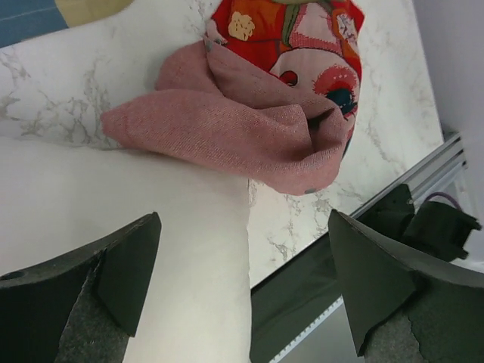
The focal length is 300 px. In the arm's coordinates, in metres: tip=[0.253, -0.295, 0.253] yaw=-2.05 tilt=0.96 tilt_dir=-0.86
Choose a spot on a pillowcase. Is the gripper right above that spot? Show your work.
Pillowcase: pixel (257, 128)
Spot straight below the gripper: (153, 196)
Offset right in the picture ≈ 0.055 m
Offset up in the picture ≈ 0.061 m
Picture right, in the arm's axes = (cos(yaw), sin(yaw)) = (cos(-2.05), sin(-2.05)) = (-0.461, -0.887)
Picture up, in the arm's axes = (-sin(yaw), cos(yaw)) = (0.887, -0.461)
Move = offset right × picture right + offset up × picture up = 0.055 × (-0.461, -0.887) + 0.061 × (0.887, -0.461) = (0.029, -0.077) m
Goal = tip + move = (0.253, -0.295) + (0.029, -0.077) = (0.282, -0.372) m
Length of the move = √(0.029² + (-0.077)²) = 0.082 m
Lined up (within 0.02 m)? 0.082 ≥ 0.02, so no
